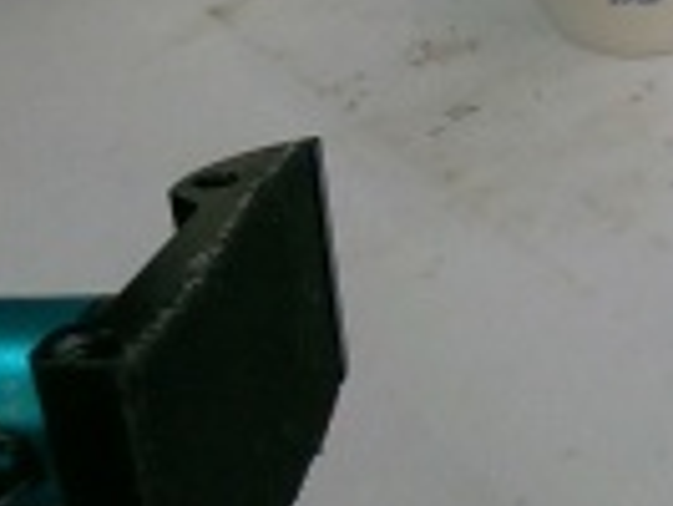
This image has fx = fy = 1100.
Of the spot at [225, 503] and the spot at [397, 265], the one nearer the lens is the spot at [225, 503].
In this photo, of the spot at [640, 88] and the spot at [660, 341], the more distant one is the spot at [640, 88].
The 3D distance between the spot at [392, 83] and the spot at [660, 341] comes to 4.8 in.
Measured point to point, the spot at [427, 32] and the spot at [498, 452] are 6.0 in apart.
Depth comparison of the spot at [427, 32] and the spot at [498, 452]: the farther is the spot at [427, 32].
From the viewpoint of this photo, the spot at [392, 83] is 12.2 in away.
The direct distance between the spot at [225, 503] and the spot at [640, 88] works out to 8.8 in.
